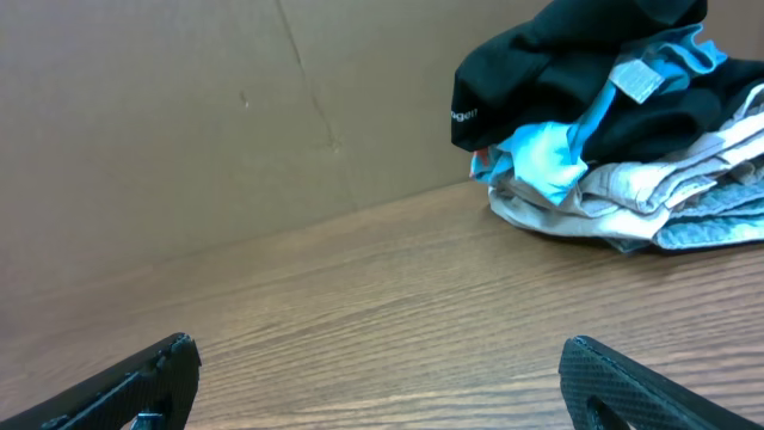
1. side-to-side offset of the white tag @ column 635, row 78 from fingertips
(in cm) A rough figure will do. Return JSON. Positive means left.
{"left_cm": -23}
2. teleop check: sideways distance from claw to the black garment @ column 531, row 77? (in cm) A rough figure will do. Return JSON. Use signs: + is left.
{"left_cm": -14}
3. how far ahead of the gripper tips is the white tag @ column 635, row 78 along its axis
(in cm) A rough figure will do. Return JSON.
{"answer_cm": 30}
